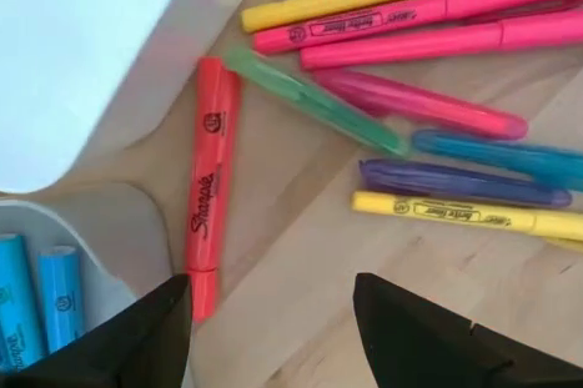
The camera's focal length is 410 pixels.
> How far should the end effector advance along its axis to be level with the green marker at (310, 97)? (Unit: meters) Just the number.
0.073
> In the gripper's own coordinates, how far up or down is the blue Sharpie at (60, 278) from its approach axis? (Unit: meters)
down: 0.037
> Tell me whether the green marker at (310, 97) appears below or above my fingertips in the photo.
above
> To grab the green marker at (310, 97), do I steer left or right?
right
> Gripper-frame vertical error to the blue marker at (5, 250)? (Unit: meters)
down: 0.024
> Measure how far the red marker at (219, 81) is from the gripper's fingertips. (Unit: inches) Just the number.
3.8
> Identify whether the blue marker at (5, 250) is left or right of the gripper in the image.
left
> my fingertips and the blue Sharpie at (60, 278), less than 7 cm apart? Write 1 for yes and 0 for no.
0
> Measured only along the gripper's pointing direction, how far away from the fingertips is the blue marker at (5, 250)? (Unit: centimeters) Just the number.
8.4
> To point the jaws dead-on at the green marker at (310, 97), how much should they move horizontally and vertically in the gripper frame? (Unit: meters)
right: 0.017, then up: 0.048
